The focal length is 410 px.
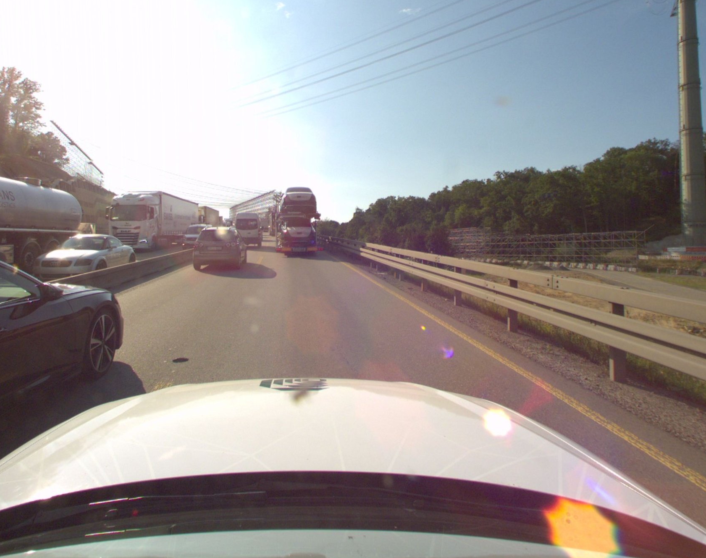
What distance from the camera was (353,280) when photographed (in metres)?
12.1

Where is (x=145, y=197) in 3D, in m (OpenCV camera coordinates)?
(-12.93, -4.89, 23.30)

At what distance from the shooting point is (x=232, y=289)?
9867 millimetres

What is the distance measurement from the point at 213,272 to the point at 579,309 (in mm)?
11186

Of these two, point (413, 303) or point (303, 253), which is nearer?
point (413, 303)

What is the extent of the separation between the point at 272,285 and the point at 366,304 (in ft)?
10.9

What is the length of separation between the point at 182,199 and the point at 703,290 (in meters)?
71.6

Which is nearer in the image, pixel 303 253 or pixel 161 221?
pixel 303 253

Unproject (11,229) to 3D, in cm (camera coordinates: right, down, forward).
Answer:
(-1087, -145, 1138)

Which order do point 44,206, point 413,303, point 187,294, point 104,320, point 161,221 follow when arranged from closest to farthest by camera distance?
point 104,320, point 413,303, point 187,294, point 44,206, point 161,221

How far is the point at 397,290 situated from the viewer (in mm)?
10030

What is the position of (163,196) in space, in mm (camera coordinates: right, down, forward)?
(-13148, -5512, 26186)

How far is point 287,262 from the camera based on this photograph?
17.8 metres

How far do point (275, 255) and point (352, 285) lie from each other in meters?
11.7

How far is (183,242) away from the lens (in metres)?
32.6

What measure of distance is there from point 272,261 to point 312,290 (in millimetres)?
8672

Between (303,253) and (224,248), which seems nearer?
(224,248)

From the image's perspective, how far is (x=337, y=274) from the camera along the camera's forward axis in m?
13.4

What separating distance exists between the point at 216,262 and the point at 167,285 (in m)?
3.51

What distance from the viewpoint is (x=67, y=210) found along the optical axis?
14386 mm

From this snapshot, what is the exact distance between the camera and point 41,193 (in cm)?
1285

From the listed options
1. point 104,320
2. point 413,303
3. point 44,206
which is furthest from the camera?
point 44,206

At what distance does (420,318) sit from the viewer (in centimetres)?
717
